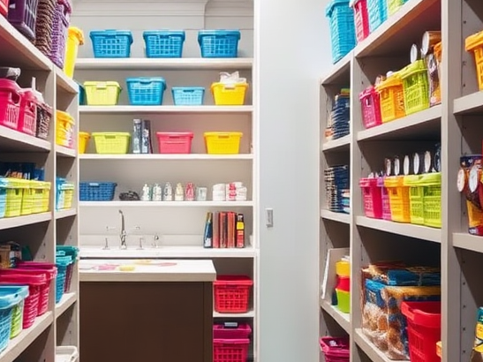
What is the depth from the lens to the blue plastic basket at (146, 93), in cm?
577.3
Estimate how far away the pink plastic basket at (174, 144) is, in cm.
589.8
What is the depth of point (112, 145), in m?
5.867
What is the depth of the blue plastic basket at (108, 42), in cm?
572.7
